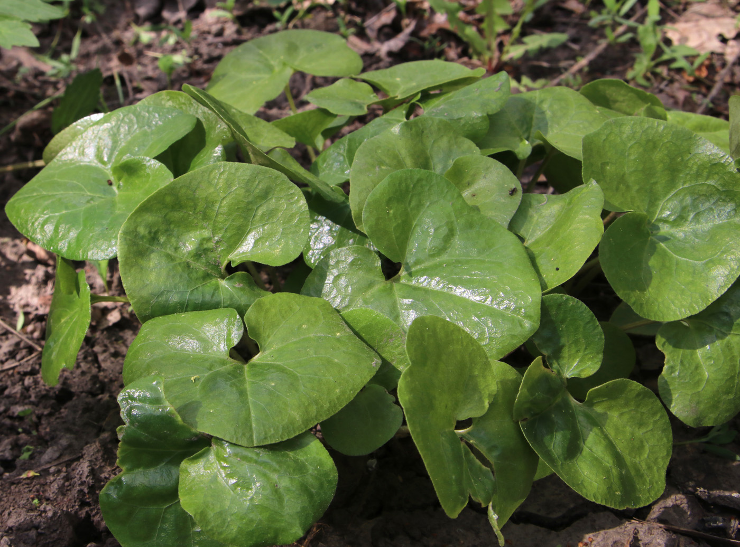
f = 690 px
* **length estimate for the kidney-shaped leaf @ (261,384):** 115mm
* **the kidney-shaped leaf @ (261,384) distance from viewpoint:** 306mm
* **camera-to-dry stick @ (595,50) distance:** 610mm
